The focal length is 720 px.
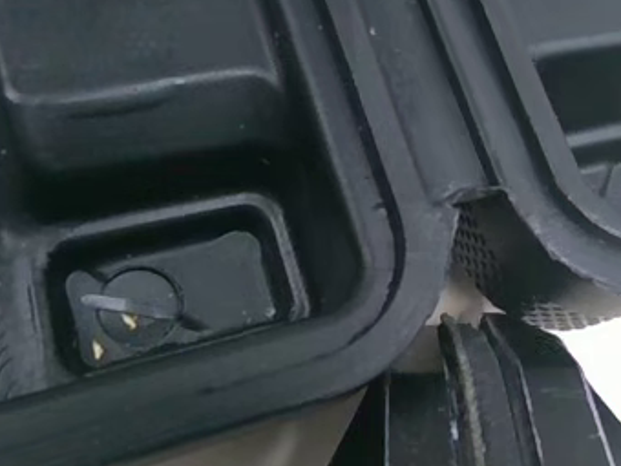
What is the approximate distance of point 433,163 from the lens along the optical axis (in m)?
0.075

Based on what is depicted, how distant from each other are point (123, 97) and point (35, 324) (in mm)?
27

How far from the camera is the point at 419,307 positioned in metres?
0.069

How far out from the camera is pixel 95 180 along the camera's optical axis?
0.284ft

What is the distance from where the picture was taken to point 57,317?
0.276ft

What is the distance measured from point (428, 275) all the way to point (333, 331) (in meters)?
0.011

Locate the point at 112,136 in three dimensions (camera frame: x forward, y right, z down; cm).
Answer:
(8.4, -2.2, -1.1)

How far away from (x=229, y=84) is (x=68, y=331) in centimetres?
3.3

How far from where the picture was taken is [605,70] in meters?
0.090

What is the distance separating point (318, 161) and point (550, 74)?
0.106 ft

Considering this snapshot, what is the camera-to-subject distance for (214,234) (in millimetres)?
89

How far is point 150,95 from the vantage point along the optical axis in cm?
8.3

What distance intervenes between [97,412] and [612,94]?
0.244 ft

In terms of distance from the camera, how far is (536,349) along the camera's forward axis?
0.252 feet

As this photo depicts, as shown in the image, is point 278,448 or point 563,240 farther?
point 278,448

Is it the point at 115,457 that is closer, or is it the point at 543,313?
the point at 115,457

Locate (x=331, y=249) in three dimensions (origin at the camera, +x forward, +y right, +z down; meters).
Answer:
(0.078, 0.002, 0.002)

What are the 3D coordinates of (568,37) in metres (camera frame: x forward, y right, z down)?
(0.087, 0.032, -0.025)

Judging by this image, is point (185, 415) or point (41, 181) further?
point (41, 181)

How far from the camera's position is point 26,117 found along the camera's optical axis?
0.268 ft
